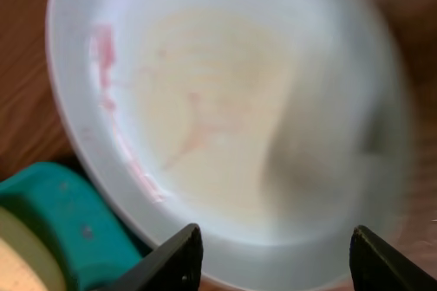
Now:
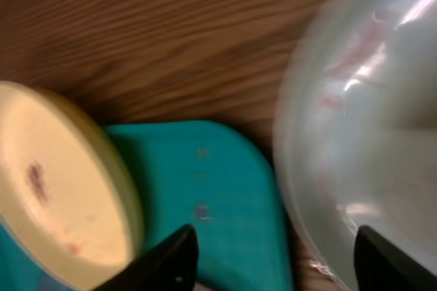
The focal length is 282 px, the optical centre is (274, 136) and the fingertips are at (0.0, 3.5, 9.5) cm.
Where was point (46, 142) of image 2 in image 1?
out of view
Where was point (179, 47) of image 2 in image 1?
[11, 109]
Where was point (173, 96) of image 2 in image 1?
[26, 150]
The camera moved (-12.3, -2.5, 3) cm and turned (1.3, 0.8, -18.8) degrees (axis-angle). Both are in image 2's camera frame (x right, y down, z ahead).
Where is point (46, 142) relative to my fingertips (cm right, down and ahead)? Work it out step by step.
In image 1: out of view, so can't triangulate
Estimated depth ≈ 22.7 cm
Right of the camera ≈ -18.6 cm
Down from the camera ≈ 0.5 cm
Offset = (right, down, depth) - fingertips = (-18.6, 0.5, 22.7) - (0.0, 3.5, 9.5) = (-18.6, -3.0, 13.2) cm
If I closed now, would that point be between the fingertips? no
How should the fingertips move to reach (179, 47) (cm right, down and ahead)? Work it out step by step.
In image 1: (11, 109)
Lens distortion: small
With the camera's turn undone = (11, 109) rotated by (-1.3, -0.8, 18.8) degrees = (27, 31)
Shift in x = 27 - 179 = -152 px
Pixels from centre = 27 - 274 = -247 px
Depth = (focal length * move right - pixels from centre * move ahead) / shift = (282 * (-12.3) - (-247) * 3) / (-152) = (-3468.6 - (-741)) / (-152) = -2727.6 / (-152) = 17.9 cm
Right of the camera = (x - centre x) * depth / focal length = (179 - 274) * 17.9 / 282 = -6.0 cm
Down from the camera = (y - centre y) * depth / focal length = (47 - 136) * 17.9 / 282 = -5.6 cm
Offset = (right, down, depth) - fingertips = (-6.0, -5.6, 17.9) - (0.0, 3.5, 9.5) = (-6.0, -9.1, 8.4) cm
If I closed now, would that point be between the fingertips? no
